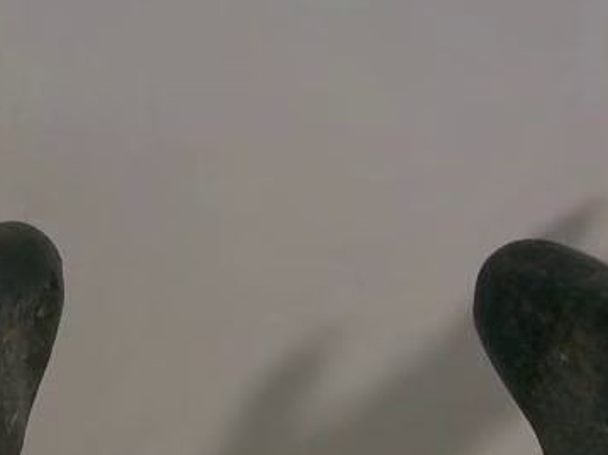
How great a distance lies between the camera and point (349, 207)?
25.9cm

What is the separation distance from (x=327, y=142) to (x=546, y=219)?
0.280 feet

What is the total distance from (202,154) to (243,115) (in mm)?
23

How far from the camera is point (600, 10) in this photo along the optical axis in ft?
0.672

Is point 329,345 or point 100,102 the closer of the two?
point 100,102

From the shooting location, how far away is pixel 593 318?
0.269 ft

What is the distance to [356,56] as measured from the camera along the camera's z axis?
21.6 centimetres

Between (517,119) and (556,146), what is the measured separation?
1.8cm

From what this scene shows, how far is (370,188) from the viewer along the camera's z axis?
253mm

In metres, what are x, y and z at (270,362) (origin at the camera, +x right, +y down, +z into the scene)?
(-0.017, 0.064, 0.331)

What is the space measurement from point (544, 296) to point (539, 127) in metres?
0.154

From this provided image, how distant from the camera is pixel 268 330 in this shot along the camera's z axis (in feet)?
1.026

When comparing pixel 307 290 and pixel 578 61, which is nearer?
pixel 578 61

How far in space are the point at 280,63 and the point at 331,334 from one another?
139mm

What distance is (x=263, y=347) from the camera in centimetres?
32.2

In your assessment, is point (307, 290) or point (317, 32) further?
point (307, 290)

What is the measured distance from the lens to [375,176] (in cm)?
24.9

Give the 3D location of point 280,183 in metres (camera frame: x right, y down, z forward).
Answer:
(-0.009, -0.016, 0.252)

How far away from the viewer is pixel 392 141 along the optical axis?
0.782 feet

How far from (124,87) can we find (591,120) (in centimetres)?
15.2

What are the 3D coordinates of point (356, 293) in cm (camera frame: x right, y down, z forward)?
(2.1, 2.7, 29.2)
